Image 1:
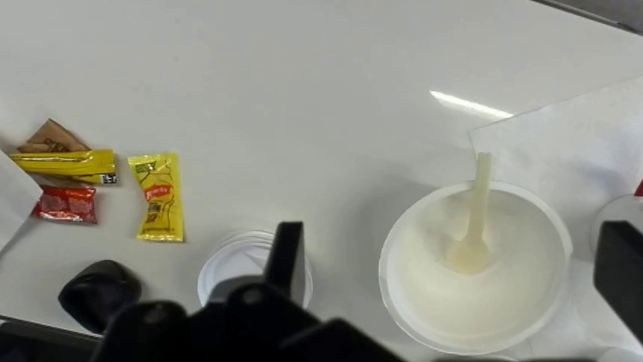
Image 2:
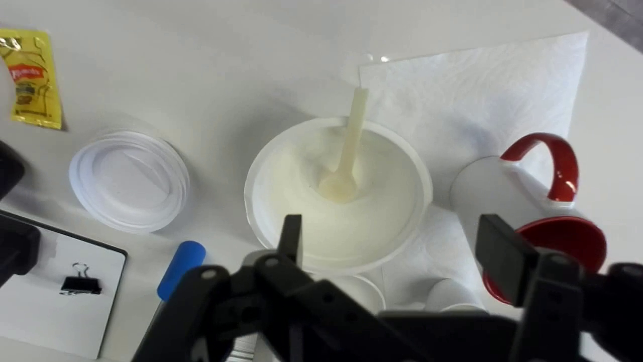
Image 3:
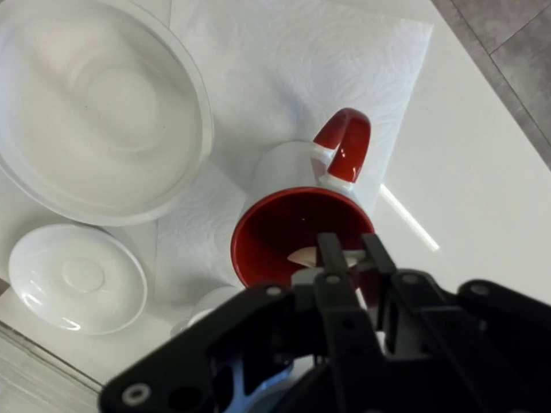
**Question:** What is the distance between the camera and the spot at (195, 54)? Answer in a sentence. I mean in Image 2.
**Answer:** The depth is 29.4 cm.

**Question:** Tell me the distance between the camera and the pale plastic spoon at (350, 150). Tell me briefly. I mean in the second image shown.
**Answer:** Depth: 33.6 cm.

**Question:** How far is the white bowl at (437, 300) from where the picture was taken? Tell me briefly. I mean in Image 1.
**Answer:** Roughly 48.1 cm from the viewpoint.

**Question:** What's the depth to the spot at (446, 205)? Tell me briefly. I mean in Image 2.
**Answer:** About 36.9 cm.

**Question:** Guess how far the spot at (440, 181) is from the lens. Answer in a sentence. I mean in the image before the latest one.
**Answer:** The spot at (440, 181) sits about 35.5 cm away.

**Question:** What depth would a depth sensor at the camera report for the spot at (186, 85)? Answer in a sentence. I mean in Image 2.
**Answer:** It's roughly 30.7 cm from the lens.

